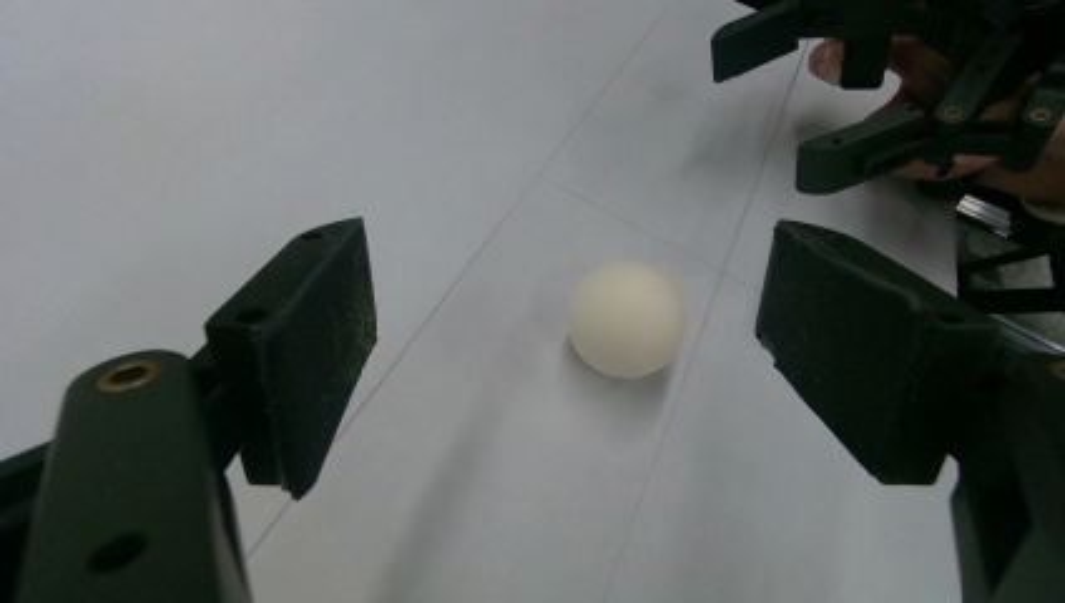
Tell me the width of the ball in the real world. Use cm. 3.8cm
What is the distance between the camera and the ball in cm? 17.0cm
